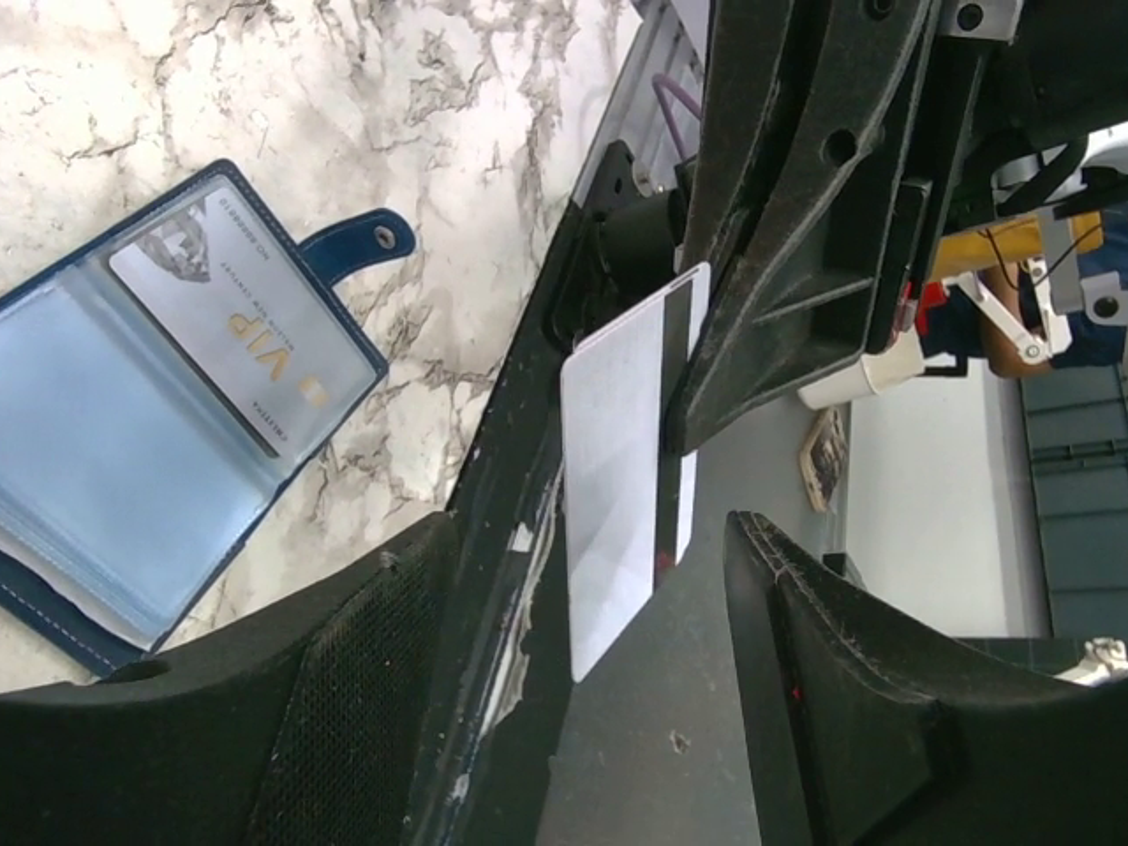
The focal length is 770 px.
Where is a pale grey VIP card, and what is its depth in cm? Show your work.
Pixel: (205, 272)
Edge pixels: (162, 217), (338, 420)
Size in pixels = sqrt((338 - 162)**2 + (420 - 217)**2) = 269 px
Physical size ~ 9.1 cm
Distance = focal length * physical size / size in pixels = 770 * 9.1 / 269 = 26.0 cm
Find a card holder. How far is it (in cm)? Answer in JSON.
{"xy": [76, 453], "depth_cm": 22.2}
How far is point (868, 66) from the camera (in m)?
0.178
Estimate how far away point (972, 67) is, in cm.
19.3
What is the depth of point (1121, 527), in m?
2.188
